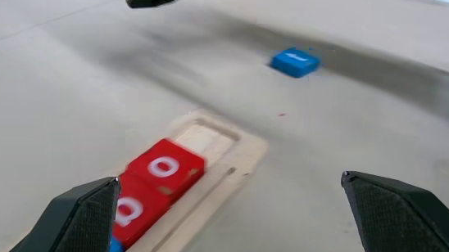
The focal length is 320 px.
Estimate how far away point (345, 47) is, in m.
0.311
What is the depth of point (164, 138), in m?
0.187
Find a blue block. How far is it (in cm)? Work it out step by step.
Location: (292, 61)
Edges: (277, 54), (312, 71)
Size in the image = √((312 − 277)² + (71 − 54)²) = 39 px
Physical size ≈ 3.2 cm
Distance = focal length × physical size / size in the image = 320 × 3.2 / 39 = 26.3 cm
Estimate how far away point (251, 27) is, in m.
0.347
